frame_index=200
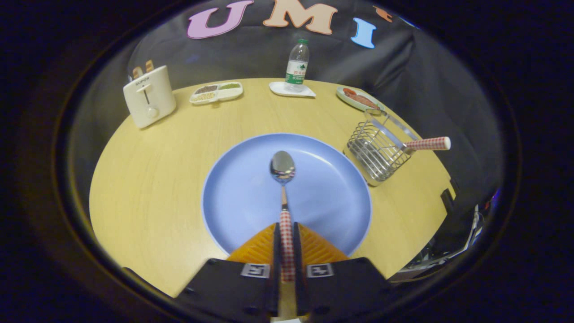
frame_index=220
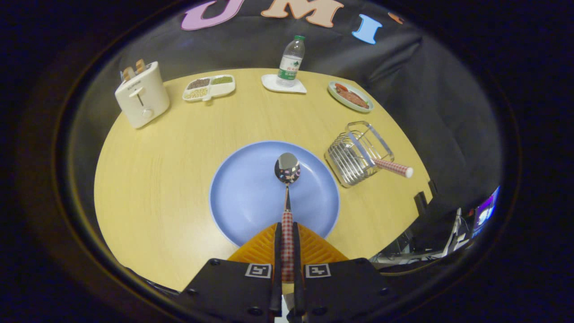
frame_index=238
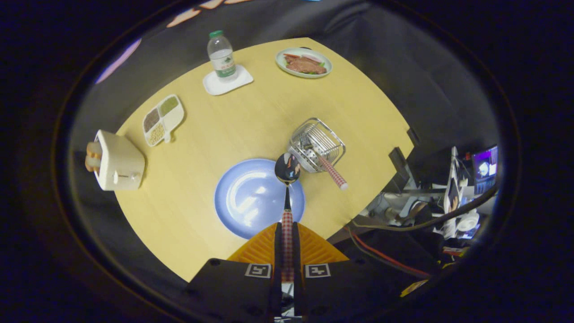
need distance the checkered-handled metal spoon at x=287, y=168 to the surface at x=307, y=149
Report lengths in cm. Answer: It's about 17.2 cm.
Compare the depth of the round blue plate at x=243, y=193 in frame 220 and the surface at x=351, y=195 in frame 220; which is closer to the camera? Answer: The round blue plate at x=243, y=193 in frame 220 is the nearer one.
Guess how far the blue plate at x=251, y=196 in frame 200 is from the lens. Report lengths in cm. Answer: Somewhere near 17.5 cm.
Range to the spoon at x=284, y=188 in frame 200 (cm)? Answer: Its depth is about 18.9 cm.
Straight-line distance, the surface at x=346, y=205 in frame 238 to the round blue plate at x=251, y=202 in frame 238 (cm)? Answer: They're about 24.5 cm apart.
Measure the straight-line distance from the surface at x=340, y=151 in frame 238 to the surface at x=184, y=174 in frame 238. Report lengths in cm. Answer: Straight line: 42.0 cm.
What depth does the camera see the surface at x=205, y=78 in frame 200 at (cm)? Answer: Somewhere near 47.4 cm.
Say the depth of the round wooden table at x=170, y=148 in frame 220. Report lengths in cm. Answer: Its depth is about 23.3 cm.
